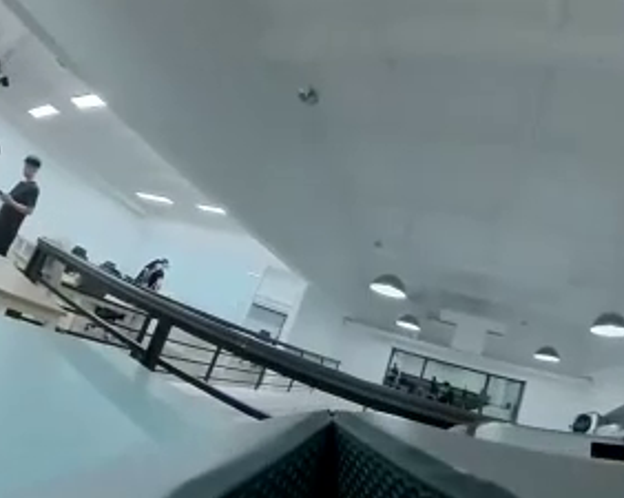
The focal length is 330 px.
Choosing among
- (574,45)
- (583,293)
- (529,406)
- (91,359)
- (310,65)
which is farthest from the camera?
(529,406)

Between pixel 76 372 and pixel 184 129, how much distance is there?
8.767 feet

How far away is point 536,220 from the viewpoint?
12.222ft

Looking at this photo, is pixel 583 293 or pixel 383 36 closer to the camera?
pixel 383 36

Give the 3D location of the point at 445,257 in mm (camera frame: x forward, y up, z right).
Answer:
(5336, -158, 2248)

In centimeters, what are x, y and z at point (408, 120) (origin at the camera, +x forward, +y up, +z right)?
(334.8, 138.8, 102.5)

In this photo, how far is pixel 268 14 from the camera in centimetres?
279.6

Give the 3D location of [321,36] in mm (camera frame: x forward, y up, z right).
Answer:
(2847, 2026, 70)

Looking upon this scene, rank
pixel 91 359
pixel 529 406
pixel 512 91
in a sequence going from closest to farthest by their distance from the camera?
pixel 91 359, pixel 512 91, pixel 529 406

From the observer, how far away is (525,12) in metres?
1.88

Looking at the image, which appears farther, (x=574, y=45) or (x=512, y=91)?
(x=512, y=91)

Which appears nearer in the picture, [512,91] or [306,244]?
[512,91]

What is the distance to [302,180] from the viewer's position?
458.8 centimetres

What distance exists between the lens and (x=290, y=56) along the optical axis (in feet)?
10.49

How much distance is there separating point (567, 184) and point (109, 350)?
4.23m

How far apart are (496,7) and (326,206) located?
11.363 ft

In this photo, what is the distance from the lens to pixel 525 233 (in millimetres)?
4031

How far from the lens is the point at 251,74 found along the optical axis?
11.081 ft

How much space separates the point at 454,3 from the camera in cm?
207.8

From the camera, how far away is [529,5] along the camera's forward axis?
1.82 meters

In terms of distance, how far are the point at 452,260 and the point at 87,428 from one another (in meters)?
5.50

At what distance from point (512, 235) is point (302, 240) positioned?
3.17 meters

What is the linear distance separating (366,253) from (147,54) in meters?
4.47
